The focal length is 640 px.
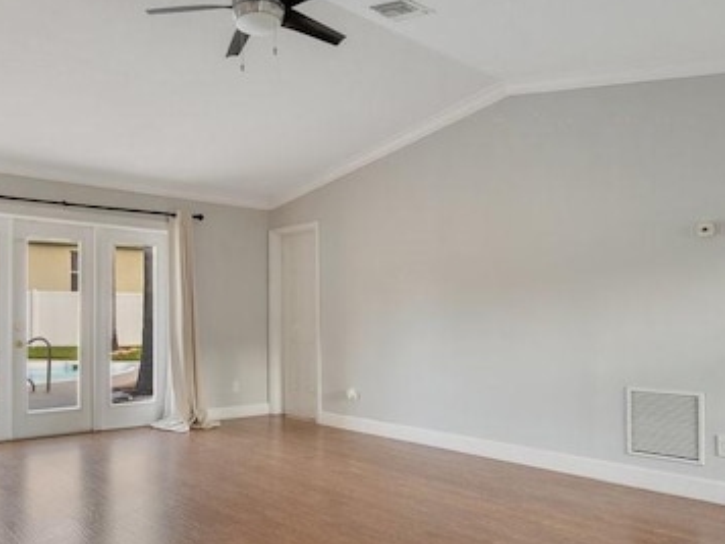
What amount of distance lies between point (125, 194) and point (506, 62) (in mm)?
3901

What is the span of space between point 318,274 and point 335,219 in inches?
25.6

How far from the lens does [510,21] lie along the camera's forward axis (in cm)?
418

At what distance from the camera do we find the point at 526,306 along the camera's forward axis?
18.0 feet

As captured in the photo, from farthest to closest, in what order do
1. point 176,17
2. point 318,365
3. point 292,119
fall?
1. point 318,365
2. point 292,119
3. point 176,17

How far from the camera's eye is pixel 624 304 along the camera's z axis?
4982 millimetres

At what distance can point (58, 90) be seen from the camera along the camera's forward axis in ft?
14.6

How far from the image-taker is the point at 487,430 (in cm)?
563

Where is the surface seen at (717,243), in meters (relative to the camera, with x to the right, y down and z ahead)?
(2.29, -0.17, 4.62)

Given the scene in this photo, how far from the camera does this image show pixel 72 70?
4216 millimetres

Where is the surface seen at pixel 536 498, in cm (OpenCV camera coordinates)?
(114, 153, 444)

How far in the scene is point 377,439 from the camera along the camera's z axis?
6297 mm

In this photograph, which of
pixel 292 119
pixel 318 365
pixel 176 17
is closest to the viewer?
pixel 176 17

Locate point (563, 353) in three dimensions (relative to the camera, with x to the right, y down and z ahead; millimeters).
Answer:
(1523, 650, 5252)

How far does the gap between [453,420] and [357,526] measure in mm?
2361

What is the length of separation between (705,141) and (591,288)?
3.97 ft

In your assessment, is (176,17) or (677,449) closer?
(176,17)

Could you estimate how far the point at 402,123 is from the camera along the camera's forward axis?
6.08m

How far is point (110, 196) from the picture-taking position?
6.36m

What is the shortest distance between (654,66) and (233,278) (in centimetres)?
457

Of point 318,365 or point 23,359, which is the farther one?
point 318,365

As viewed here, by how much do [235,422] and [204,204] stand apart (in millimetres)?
2510

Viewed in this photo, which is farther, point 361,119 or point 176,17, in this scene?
point 361,119
